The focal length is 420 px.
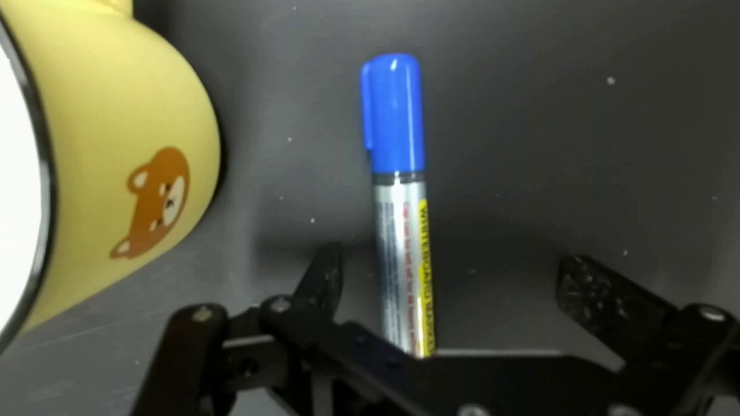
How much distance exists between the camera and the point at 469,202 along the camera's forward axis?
0.491 ft

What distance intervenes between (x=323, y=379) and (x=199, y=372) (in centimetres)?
2.6

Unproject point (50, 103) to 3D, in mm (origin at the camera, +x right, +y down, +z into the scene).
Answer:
(-53, -17, 69)

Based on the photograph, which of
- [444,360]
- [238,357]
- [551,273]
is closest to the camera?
[444,360]

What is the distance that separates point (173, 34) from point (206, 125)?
37mm

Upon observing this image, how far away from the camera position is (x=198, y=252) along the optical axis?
0.158 metres

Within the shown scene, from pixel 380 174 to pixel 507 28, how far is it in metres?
0.063

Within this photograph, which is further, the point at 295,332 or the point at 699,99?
the point at 699,99

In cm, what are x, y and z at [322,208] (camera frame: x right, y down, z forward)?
(-1.8, -0.1, 15.3)

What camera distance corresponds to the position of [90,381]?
17.0cm

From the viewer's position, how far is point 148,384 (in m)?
0.085

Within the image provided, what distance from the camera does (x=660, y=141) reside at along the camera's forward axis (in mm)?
143

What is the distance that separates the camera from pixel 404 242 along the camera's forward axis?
142mm

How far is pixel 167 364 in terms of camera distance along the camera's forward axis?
0.090 m

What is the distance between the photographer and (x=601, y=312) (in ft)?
0.444

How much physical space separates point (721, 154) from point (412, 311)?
11.7cm

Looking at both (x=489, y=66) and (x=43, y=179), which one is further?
(x=489, y=66)

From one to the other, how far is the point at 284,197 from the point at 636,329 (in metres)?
0.112

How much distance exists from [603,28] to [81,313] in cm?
21.4

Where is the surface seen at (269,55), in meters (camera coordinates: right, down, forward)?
(-0.035, -0.052, 0.143)

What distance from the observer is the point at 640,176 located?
0.477 feet

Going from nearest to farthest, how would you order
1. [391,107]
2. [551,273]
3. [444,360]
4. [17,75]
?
1. [17,75]
2. [444,360]
3. [391,107]
4. [551,273]

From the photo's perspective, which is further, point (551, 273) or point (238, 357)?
point (551, 273)
